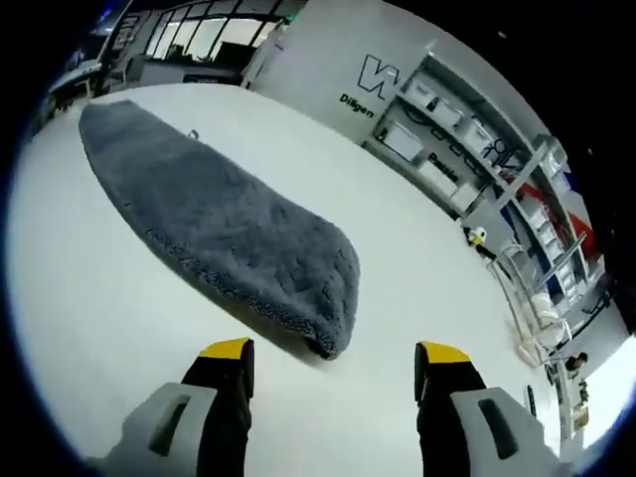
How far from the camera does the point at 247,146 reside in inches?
13.91

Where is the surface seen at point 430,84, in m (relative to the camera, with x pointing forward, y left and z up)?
(1.685, -1.176, 1.891)

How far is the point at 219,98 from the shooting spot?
1.714 feet

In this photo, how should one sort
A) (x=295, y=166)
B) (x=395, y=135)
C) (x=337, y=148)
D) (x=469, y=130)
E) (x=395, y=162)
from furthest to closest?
1. (x=395, y=162)
2. (x=395, y=135)
3. (x=469, y=130)
4. (x=337, y=148)
5. (x=295, y=166)

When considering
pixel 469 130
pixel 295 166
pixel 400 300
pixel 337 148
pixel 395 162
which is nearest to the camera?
pixel 400 300

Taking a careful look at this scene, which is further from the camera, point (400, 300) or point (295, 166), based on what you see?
point (295, 166)

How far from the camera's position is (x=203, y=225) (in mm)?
164

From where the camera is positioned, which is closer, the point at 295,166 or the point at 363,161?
the point at 295,166

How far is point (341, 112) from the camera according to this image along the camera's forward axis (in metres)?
2.188

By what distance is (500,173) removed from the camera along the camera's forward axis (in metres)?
1.848

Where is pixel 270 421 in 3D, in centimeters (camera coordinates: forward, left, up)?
(10.4, 4.0, -12.0)

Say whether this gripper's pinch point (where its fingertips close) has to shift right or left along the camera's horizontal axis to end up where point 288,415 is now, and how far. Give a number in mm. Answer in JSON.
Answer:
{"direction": "left", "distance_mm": 40}

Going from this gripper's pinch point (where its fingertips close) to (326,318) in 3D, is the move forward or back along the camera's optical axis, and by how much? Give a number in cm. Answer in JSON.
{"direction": "forward", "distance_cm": 2.5}

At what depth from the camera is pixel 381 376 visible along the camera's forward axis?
0.172m

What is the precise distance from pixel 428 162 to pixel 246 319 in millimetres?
2205

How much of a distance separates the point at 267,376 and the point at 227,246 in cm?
10.8

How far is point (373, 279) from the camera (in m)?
0.267

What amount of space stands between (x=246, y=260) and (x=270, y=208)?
3.19 inches

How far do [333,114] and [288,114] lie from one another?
1.887m

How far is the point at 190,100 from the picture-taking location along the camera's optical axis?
1.350 feet

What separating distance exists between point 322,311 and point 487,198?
2.892 metres

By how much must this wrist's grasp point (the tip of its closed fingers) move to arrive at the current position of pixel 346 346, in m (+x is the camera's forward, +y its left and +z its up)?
(0.025, -0.002, -0.022)

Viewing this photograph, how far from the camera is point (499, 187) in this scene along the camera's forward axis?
6.316 ft

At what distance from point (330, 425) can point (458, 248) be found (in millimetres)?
656

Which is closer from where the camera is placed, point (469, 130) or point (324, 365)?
point (324, 365)

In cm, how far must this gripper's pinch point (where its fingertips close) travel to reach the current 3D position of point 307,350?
5.3

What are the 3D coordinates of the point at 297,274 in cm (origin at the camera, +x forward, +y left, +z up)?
(17.8, 2.7, -2.3)
